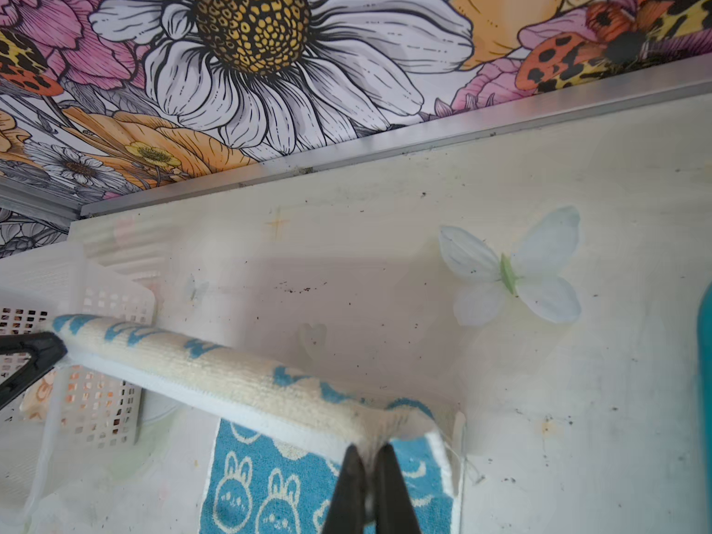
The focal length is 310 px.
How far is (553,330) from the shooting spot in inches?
8.44

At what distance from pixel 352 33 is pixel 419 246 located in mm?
165

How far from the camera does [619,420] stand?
7.32 inches

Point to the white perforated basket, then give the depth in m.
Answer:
(7,278), 0.482 m

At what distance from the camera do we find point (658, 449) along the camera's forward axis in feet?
0.572

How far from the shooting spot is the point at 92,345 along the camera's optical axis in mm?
187

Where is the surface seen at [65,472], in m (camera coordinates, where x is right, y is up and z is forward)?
(-0.291, -0.193, 0.316)

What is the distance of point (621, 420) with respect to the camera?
0.610 ft

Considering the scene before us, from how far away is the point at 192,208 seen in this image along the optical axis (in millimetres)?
452

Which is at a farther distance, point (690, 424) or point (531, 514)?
point (531, 514)

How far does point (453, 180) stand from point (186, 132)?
12.79 inches

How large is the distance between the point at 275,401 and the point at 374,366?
168mm

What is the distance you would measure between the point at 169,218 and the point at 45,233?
0.373 m

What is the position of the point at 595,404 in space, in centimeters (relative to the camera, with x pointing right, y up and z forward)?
(15.9, -8.5, 19.4)

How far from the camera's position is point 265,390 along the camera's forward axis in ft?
0.389

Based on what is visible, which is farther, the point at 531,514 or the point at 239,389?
the point at 531,514

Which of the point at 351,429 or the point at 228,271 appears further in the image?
the point at 228,271

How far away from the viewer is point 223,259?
1.308 ft
